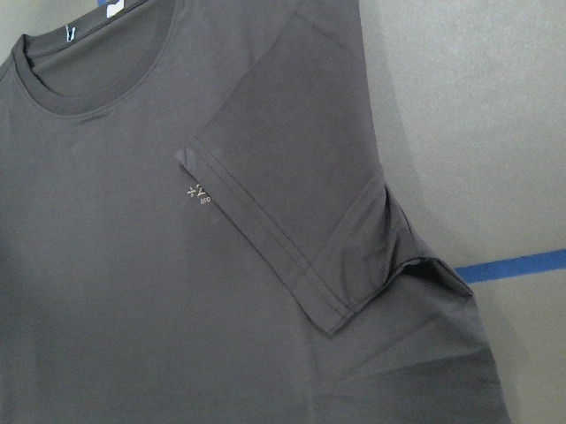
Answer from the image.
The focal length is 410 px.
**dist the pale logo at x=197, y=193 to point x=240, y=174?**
0.038 m

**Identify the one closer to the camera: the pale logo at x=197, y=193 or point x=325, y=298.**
Point x=325, y=298

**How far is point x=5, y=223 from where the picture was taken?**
0.385 m

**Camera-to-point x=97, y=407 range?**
0.318 m

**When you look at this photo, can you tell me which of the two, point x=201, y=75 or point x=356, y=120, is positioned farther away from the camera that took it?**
Point x=201, y=75

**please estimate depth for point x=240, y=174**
0.297 m

